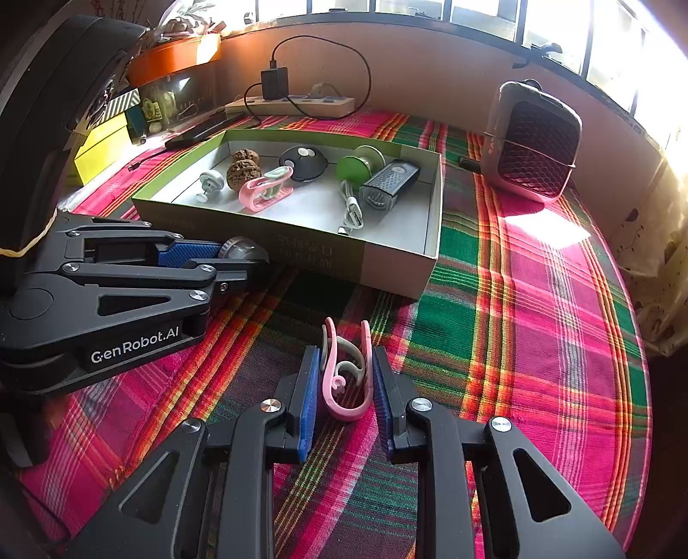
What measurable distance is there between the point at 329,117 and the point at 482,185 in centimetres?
27.7

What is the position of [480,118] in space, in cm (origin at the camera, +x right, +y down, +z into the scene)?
(26.1, -32.1, 37.3)

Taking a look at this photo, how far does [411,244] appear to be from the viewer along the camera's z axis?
0.180m

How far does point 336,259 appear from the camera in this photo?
0.146 metres

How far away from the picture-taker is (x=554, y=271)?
0.174 metres

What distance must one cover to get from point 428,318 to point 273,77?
491 mm

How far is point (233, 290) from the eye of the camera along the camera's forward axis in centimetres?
12.2

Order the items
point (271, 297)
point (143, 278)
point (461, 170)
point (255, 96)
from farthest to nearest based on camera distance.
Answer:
1. point (255, 96)
2. point (461, 170)
3. point (271, 297)
4. point (143, 278)

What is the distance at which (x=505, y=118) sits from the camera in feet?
0.619

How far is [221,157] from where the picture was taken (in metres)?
0.259

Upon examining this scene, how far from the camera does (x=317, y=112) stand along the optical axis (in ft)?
1.231

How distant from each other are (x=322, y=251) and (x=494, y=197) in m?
0.213

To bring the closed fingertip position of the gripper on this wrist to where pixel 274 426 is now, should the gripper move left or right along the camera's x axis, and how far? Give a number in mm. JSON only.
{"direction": "left", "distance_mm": 22}

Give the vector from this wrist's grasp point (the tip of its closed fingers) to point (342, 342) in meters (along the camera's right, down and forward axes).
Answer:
(-0.001, -0.012, -0.009)

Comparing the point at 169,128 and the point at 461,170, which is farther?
the point at 169,128

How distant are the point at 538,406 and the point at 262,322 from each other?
0.546 ft

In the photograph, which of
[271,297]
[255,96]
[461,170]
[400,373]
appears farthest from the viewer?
[255,96]

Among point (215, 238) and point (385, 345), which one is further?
point (215, 238)

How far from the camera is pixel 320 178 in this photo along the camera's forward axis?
23.1 centimetres

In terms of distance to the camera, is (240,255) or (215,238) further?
(215,238)

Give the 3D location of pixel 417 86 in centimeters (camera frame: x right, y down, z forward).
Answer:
(14.2, -38.2, 37.9)

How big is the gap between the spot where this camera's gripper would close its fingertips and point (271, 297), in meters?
0.057

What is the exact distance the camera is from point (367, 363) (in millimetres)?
109

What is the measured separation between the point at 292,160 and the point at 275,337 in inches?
6.51

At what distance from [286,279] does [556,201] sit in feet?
1.209

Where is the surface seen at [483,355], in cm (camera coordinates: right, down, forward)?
(8.0, 3.8, 13.0)

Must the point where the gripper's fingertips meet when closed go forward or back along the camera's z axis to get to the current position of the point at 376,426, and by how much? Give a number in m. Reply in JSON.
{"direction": "back", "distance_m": 0.020}
